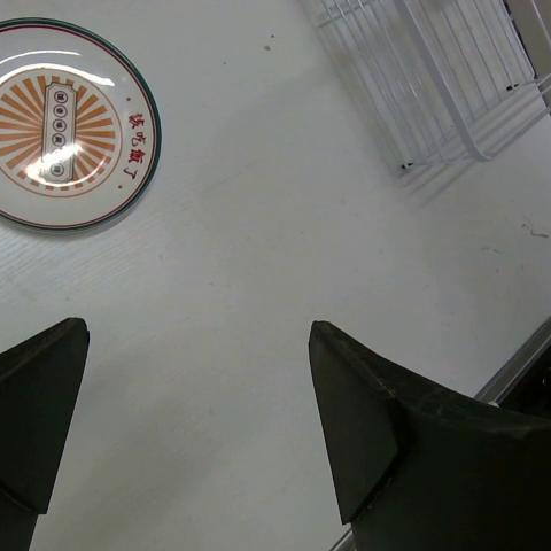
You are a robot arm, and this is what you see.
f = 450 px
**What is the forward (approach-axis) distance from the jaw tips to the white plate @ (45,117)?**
26.6cm.

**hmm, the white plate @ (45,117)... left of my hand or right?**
Left.

